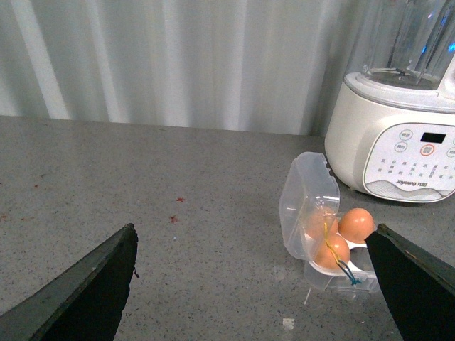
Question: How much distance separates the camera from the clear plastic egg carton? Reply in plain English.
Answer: That's 27.5cm.

